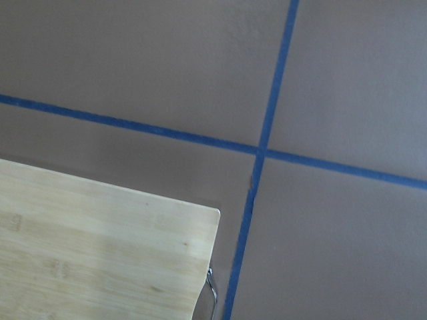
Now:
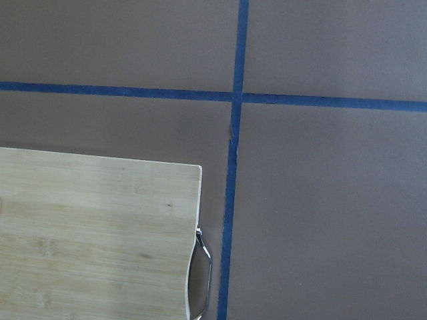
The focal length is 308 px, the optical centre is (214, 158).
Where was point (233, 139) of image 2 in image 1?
[252, 189]
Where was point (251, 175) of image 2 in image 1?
[264, 224]
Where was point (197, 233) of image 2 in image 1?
[208, 273]
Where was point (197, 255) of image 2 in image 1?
[204, 293]
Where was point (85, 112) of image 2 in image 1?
[116, 143]
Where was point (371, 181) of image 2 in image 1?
[370, 245]
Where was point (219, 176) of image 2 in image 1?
[234, 221]
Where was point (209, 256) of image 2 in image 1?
[215, 295]
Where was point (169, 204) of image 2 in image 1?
[185, 243]
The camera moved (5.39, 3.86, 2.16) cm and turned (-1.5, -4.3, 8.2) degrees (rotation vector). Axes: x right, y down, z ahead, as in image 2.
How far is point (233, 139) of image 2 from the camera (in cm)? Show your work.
Same point in image 1: (252, 189)
Lens distortion: small
Corrected for the turn = (252, 189) rotated by (1.5, 4.3, -8.2) degrees = (279, 174)
Disparity in x = 279 − 233 = 46 px
Pixels from centre = 279 − 214 = 65 px
Depth = (focal length × move right − pixels from centre × move ahead) / disparity = (308 × 5.39 − 65 × 2.16) / 46 = (1660.12 − 140.4) / 46 = 1519.72 / 46 = 33.0 cm
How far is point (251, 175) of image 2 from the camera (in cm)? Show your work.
Same point in image 1: (264, 224)
Lens distortion: small
Corrected for the turn = (264, 224) rotated by (1.5, 4.3, -8.2) degrees = (296, 207)
Disparity in x = 296 − 251 = 45 px
Pixels from centre = 296 − 214 = 82 px
Depth = (focal length × move right − pixels from centre × move ahead) / disparity = (308 × 5.39 − 82 × 2.16) / 45 = (1660.12 − 177.12) / 45 = 1483 / 45 = 33.0 cm
